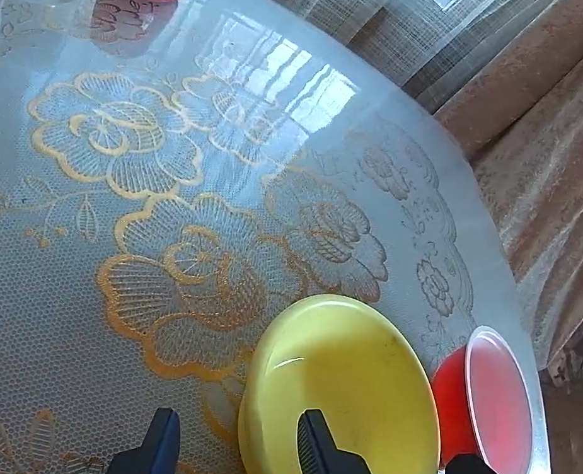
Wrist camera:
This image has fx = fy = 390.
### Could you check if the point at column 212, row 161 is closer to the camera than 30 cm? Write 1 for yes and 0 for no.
1

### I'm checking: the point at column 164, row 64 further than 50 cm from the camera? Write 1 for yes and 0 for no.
0

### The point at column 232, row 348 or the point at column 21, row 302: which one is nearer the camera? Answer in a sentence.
Weighing the point at column 232, row 348 against the point at column 21, row 302 for camera distance, the nearer is the point at column 21, row 302.

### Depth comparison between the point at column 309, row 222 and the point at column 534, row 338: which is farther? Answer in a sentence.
Comparing the point at column 534, row 338 and the point at column 309, row 222, the more distant object is the point at column 534, row 338.

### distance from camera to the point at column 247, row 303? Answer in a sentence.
The point at column 247, row 303 is at a depth of 19.6 cm.

